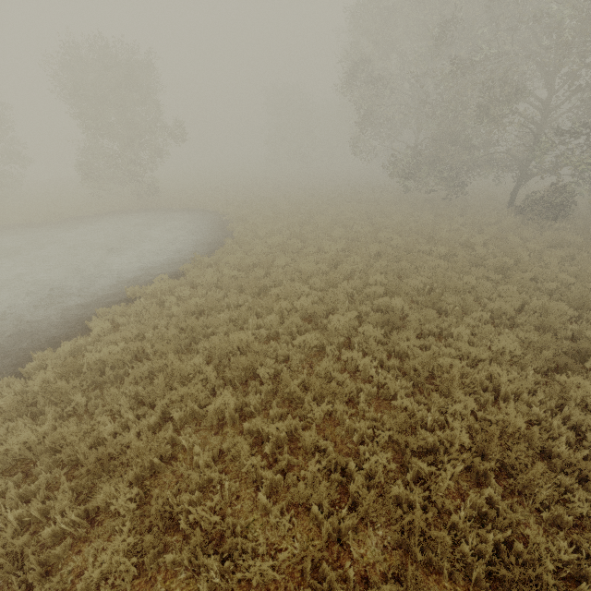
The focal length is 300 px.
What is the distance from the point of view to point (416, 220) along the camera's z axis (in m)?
18.9

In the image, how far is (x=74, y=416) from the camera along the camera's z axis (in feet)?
19.5

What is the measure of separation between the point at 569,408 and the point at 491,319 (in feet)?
11.7

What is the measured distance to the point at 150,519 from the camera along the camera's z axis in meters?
3.87

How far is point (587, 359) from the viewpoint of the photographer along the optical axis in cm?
693

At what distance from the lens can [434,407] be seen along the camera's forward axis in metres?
5.72

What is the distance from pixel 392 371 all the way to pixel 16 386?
8.06 metres

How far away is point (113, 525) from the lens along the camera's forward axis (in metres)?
4.08

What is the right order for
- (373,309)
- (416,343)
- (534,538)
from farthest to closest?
(373,309), (416,343), (534,538)

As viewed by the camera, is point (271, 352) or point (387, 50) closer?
point (271, 352)

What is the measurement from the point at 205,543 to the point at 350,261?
9.82m

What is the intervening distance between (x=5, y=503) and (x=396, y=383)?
6718mm

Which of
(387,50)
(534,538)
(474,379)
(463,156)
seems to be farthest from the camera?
(387,50)

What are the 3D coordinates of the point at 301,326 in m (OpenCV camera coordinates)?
(0.18, 0.91, 8.70)

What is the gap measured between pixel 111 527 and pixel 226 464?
1.69m

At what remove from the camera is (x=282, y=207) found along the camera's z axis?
22578 millimetres

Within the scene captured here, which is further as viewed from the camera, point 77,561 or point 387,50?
point 387,50

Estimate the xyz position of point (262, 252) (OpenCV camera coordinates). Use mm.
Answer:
(-1513, -1982, 13641)

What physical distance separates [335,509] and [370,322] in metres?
4.73

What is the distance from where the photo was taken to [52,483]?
4746 millimetres

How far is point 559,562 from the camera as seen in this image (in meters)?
3.78

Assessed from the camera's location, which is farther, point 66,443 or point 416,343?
point 416,343

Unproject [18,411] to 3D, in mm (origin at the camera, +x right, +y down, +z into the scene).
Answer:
(-5374, 2252, 5742)
